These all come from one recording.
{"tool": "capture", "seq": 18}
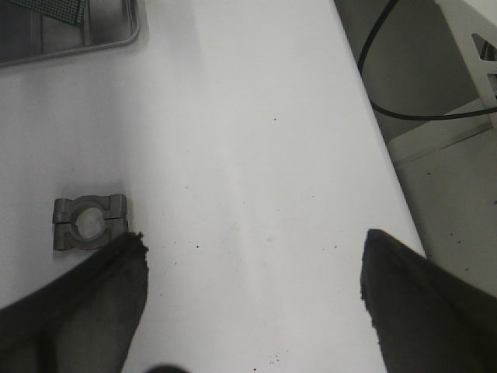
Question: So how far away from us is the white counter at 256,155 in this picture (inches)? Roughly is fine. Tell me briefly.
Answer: 12 in.

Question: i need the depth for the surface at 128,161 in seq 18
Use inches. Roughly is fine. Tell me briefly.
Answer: Around 12 in.

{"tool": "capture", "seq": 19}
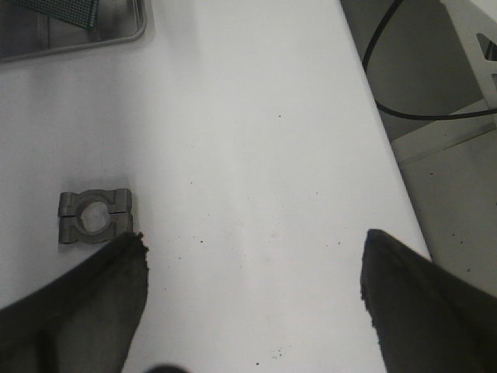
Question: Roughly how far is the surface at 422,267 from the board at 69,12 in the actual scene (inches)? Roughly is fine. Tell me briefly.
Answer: About 15 in, straight-line.

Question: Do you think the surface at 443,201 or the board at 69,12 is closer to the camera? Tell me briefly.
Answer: That would be the board at 69,12.

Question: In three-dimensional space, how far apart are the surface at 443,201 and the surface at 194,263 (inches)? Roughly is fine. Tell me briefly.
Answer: Approximately 20 in.

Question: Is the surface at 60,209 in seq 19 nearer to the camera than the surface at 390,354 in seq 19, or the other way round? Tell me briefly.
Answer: That's the surface at 390,354 in seq 19.

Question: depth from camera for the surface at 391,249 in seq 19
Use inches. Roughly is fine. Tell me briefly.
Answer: Approximately 4 in.

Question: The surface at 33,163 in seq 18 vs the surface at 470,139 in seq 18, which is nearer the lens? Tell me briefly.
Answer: Should be the surface at 33,163 in seq 18.

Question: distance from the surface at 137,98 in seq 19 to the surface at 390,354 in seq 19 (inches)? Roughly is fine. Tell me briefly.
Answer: I'd say 11 in.

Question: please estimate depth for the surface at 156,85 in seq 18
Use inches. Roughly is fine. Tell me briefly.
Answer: Somewhere near 13 in.

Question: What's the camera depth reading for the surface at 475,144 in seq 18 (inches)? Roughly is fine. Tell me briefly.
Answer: 23 in from the camera.

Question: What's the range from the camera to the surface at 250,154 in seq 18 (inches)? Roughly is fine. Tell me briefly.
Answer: 12 in or so.

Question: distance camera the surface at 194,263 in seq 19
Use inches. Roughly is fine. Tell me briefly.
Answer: 11 in.

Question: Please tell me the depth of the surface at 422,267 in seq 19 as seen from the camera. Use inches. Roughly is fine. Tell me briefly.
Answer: Approximately 3 in.

